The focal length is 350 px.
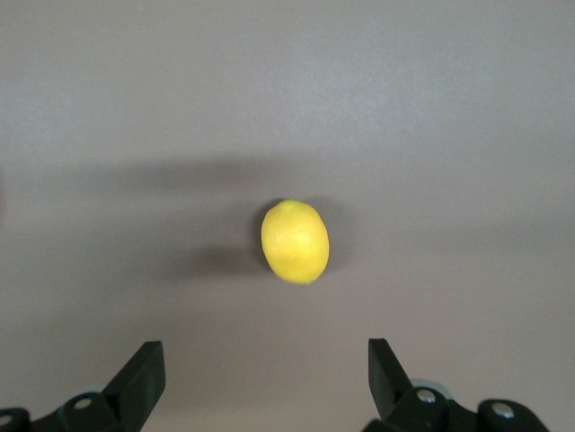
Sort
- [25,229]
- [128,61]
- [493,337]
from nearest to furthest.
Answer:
[128,61], [25,229], [493,337]

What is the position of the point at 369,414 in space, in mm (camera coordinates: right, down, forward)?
(98, 240, 422)

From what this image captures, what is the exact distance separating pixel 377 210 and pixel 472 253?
0.12 meters

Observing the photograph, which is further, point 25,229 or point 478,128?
point 25,229

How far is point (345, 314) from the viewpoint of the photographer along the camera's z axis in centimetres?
39.1

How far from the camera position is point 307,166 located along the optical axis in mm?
352

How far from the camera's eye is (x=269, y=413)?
42.1cm

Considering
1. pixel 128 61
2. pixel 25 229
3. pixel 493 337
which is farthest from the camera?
pixel 493 337

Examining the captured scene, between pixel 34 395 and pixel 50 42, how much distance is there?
398 mm

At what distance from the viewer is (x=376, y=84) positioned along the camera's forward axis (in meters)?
0.33

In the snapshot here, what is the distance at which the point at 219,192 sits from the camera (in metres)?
0.36

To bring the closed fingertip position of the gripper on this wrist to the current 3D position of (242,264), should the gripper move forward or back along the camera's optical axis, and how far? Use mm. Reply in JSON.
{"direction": "forward", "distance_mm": 213}

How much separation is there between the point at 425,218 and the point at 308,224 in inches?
5.41

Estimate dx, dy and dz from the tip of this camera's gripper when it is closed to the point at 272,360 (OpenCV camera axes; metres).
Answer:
(-0.009, 0.107, 0.240)

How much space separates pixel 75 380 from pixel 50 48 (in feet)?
1.20

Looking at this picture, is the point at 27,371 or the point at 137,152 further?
the point at 27,371

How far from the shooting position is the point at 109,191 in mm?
357

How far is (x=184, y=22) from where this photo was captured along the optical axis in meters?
0.32

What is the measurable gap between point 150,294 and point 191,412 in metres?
0.16

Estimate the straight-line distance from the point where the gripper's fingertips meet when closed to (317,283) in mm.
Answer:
222

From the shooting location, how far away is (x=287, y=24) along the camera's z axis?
0.32 m

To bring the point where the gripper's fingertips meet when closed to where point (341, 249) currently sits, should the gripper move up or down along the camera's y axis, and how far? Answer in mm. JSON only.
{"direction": "up", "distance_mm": 25}

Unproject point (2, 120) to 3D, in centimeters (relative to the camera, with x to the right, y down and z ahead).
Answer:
(-28.4, -9.6, 34.1)

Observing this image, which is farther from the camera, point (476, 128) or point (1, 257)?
point (1, 257)

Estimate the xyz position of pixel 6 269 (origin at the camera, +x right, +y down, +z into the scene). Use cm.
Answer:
(-31.1, 5.7, 37.8)

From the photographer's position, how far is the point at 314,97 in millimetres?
336

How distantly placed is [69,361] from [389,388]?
0.43 m
